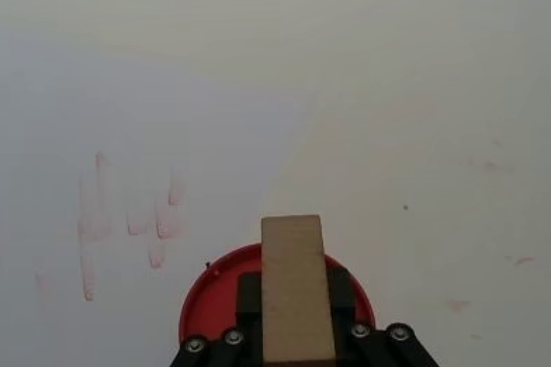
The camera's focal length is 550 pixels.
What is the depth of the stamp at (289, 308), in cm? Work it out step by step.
True size ≈ 1.8 cm
Edges: (262, 309), (331, 307)
Size in pixels = √((331 - 262)² + (309 - 307)²) = 69 px
Distance from the camera = focal length × true size / size in pixels = 550 × 1.8 / 69 = 14.3 cm
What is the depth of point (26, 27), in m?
0.31
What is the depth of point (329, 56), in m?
0.30
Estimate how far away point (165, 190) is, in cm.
23.3
